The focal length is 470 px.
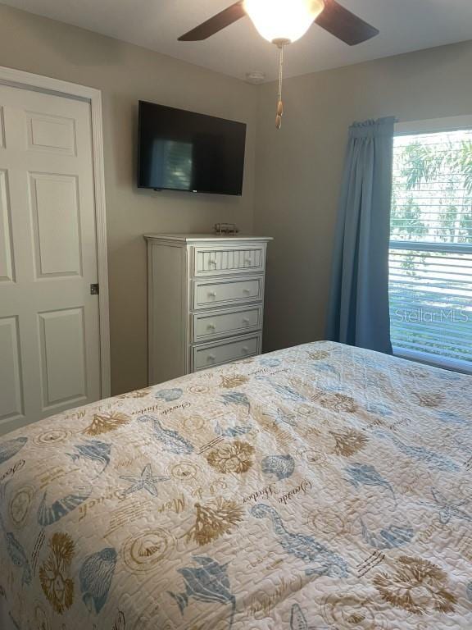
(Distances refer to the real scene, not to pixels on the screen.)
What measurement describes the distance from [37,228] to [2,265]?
0.30 m

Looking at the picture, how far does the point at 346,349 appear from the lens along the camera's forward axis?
243 cm

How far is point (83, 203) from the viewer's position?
296 centimetres

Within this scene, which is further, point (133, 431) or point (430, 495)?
point (133, 431)

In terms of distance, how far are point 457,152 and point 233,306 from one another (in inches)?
69.2

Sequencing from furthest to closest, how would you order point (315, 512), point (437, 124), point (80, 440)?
point (437, 124) → point (80, 440) → point (315, 512)

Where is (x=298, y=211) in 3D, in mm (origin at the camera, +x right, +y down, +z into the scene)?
(505, -835, 3781)

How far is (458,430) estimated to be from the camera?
1571mm

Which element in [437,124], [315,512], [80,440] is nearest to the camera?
[315,512]

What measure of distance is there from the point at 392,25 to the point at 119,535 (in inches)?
112

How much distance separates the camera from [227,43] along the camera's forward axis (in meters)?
2.95

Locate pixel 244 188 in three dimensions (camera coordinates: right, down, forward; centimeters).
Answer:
(7, -108, 399)

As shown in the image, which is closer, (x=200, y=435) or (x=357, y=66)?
(x=200, y=435)

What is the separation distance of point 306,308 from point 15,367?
7.13ft

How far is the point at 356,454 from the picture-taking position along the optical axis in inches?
55.0

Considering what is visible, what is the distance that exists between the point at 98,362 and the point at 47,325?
446mm

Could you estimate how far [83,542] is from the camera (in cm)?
103

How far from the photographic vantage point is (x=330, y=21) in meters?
1.88

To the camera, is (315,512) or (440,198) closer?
(315,512)

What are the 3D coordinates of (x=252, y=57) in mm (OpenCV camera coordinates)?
(115, -1753, 3203)

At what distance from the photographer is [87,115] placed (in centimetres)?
289

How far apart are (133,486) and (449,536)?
753 mm

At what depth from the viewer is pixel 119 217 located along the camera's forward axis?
10.4 feet
